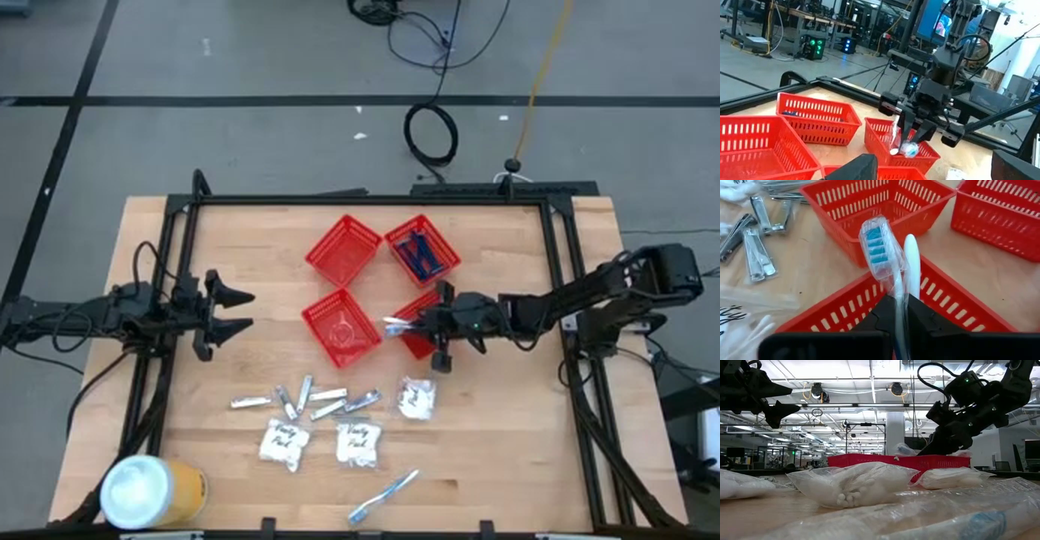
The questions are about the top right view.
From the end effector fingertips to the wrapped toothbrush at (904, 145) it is 12.3in.
